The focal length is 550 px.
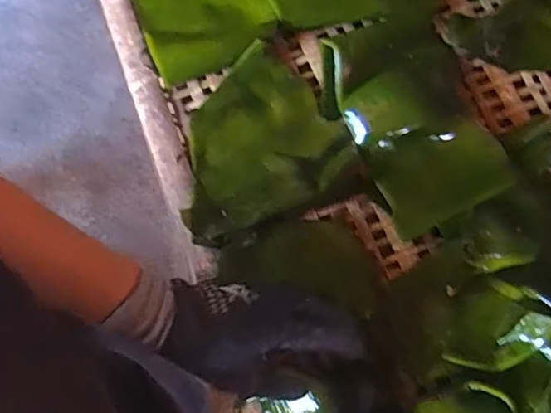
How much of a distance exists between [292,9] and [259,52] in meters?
0.070

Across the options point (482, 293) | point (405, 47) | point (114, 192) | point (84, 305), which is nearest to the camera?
point (84, 305)

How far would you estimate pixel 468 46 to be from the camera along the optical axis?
2.163 feet

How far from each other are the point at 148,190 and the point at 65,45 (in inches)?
21.10

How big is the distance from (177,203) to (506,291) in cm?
35.7

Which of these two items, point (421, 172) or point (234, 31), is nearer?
point (421, 172)

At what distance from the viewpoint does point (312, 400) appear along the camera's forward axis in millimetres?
603

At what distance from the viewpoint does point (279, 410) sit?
60.5 cm

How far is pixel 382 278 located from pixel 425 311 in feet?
0.184

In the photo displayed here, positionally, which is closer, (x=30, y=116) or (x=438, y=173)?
(x=438, y=173)

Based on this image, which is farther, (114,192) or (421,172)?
(114,192)

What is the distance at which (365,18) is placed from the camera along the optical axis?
0.664 meters

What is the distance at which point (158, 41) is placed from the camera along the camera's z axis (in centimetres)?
68.5

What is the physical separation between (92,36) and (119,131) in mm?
311

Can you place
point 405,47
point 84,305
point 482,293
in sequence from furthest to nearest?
1. point 405,47
2. point 482,293
3. point 84,305

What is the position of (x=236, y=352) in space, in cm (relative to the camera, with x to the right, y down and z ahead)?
(-4.3, 16.0, 60.7)

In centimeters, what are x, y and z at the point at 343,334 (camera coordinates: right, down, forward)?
(7.4, 14.1, 61.0)

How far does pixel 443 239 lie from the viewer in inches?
23.39

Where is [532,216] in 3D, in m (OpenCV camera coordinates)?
(0.275, 0.010, 0.593)

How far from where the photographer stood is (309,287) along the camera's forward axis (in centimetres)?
62.0

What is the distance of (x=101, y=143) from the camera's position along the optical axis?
63.71 inches

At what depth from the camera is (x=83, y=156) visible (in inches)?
63.82

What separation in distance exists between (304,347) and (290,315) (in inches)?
1.51
